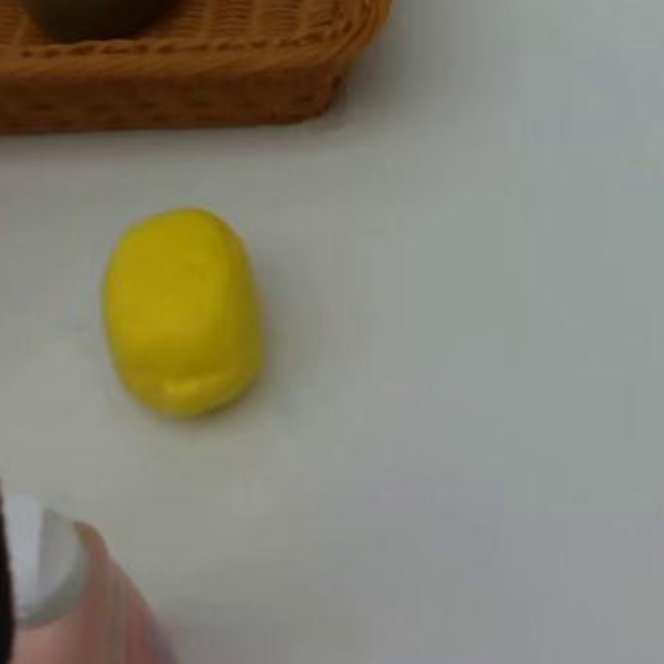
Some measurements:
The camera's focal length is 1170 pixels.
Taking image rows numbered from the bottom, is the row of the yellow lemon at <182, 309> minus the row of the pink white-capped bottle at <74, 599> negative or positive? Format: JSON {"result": "positive"}
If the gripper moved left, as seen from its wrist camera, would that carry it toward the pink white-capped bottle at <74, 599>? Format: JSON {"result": "yes"}
